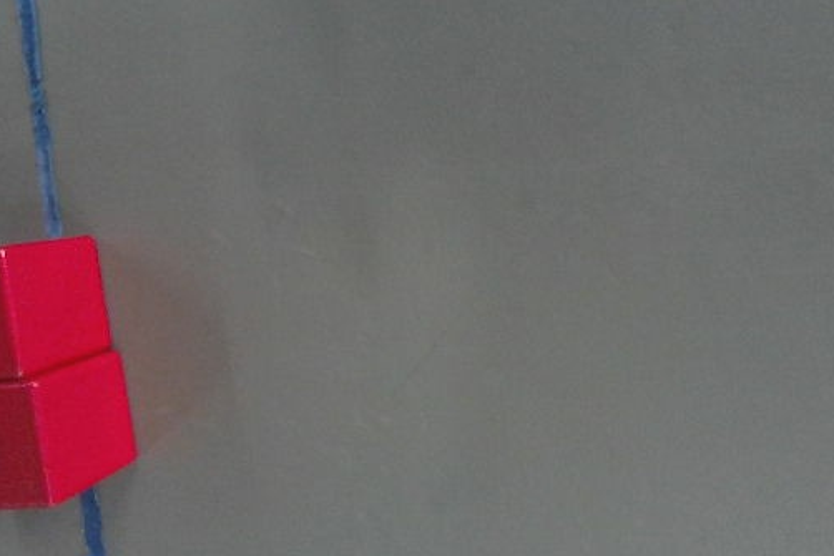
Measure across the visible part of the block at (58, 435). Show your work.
Physical size ≈ 5.0 cm
Edges: (47, 371), (69, 497)
Size in the image = √((69 - 47)² + (497 - 371)²) = 128 px
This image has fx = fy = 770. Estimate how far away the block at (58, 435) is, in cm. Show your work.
Depth = focal length · physical size / size in the image = 770 · 5.0 / 128 = 30.1 cm
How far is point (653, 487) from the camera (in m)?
0.301
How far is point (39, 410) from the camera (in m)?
0.291
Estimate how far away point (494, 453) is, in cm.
31.1
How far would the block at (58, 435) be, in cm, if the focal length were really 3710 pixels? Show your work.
Depth = focal length · physical size / size in the image = 3710 · 5.0 / 128 = 144.9 cm
